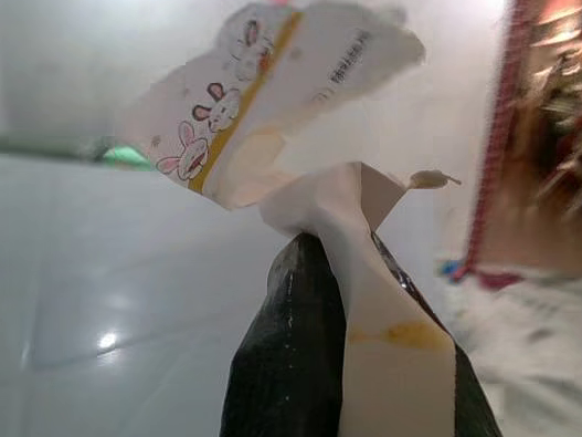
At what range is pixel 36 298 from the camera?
317 millimetres

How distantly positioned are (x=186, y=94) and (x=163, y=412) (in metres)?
0.152

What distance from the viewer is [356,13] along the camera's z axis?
11.7 cm

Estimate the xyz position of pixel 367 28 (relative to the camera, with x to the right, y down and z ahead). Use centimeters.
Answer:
(1.9, -4.8, 11.3)

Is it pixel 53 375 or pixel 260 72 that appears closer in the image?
pixel 260 72

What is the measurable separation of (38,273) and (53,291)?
3.9 cm

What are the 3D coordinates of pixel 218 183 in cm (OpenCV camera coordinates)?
(-1.9, -0.9, 11.8)

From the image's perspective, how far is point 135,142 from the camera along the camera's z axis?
0.478ft

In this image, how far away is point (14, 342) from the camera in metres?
0.264

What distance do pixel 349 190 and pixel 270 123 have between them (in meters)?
0.029

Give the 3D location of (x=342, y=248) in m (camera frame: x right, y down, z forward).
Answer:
(0.008, 0.005, 0.074)

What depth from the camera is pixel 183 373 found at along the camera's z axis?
0.243 metres

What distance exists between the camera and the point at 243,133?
119 millimetres

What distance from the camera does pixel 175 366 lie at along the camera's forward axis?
248 mm

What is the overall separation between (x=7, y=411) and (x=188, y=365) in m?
0.086

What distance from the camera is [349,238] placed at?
0.075m

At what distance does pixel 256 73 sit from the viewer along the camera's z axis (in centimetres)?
12.7

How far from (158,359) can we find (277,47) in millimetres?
194

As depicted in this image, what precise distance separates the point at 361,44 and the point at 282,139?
3.1cm
